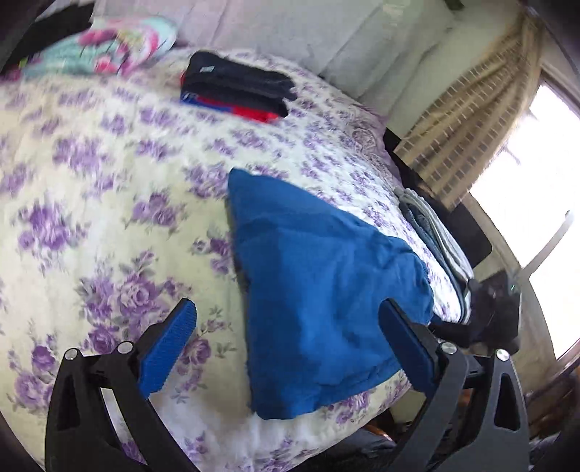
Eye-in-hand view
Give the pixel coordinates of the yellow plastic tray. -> yellow plastic tray not found
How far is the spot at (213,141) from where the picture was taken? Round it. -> 29 cm
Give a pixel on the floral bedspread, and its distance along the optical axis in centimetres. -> (109,182), 15 cm
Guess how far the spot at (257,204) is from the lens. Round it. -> 17 cm
